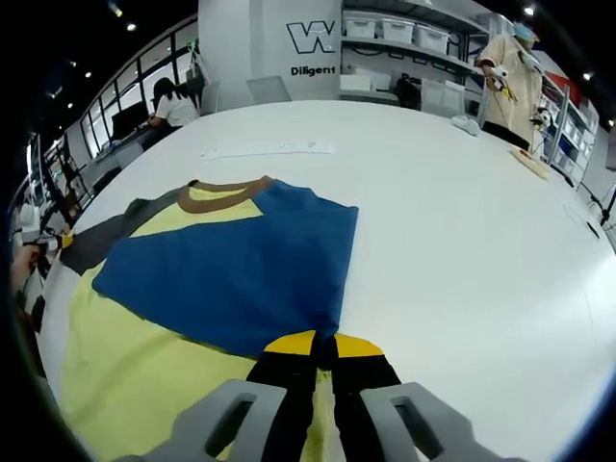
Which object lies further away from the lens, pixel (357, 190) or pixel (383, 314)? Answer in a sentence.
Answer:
My answer is pixel (357, 190).
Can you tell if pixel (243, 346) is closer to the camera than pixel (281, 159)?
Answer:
Yes
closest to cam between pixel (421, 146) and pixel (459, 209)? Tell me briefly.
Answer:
Closer: pixel (459, 209)
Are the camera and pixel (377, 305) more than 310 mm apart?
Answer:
No
